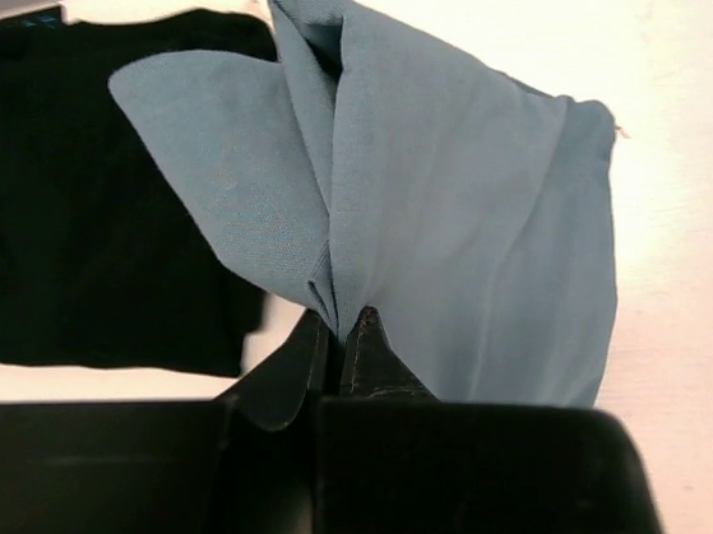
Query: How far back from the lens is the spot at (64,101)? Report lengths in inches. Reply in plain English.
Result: The camera sees the spot at (64,101) at a depth of 14.6 in.
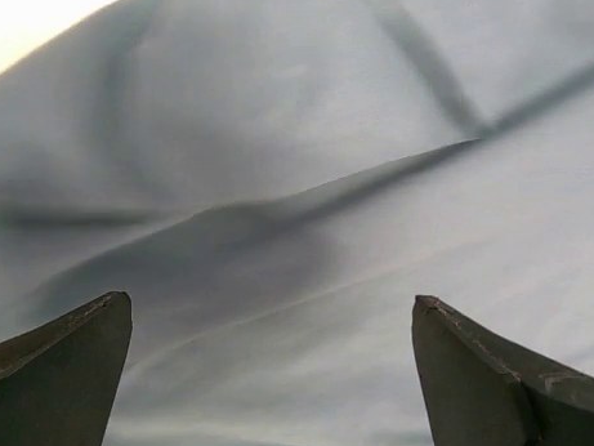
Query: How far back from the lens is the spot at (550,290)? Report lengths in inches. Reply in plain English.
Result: The camera sees the spot at (550,290) at a depth of 10.5 in.
